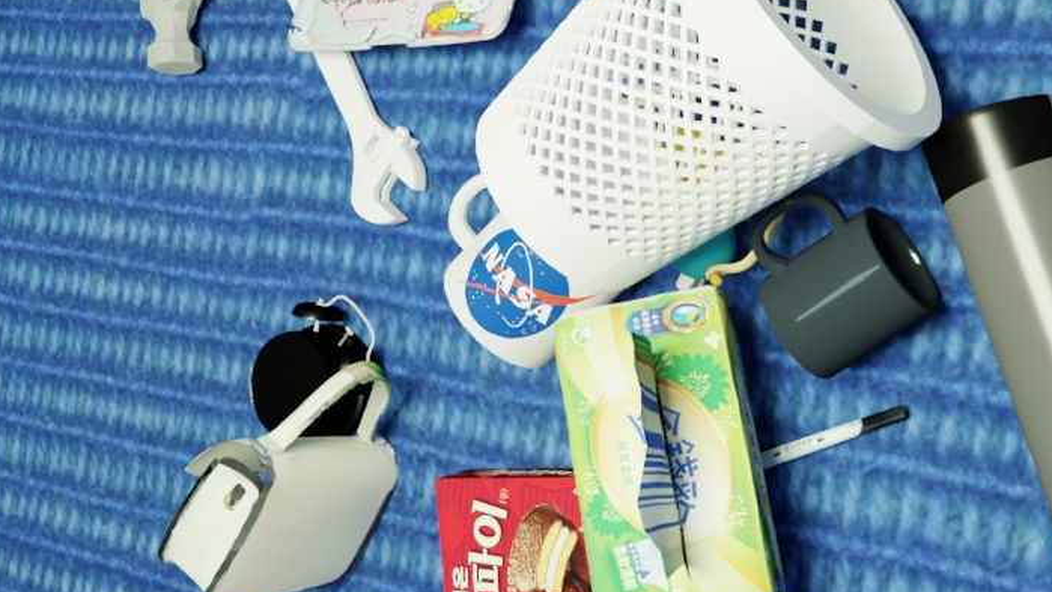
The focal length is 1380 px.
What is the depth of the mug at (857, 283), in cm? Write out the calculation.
Edges: (787, 197), (880, 346)
Real span ≈ 10.2 cm
Span in the image = √((880 − 787)² + (346 − 197)²) = 176 px
Distance from the camera = focal length × real span ÷ span in the image = 1380 × 10.2 ÷ 176 = 80.0 cm
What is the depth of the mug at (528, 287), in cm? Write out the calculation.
Edges: (464, 184), (609, 302)
Real span ≈ 12.2 cm
Span in the image = √((609 − 464)² + (302 − 184)²) = 187 px
Distance from the camera = focal length × real span ÷ span in the image = 1380 × 12.2 ÷ 187 = 90.0 cm
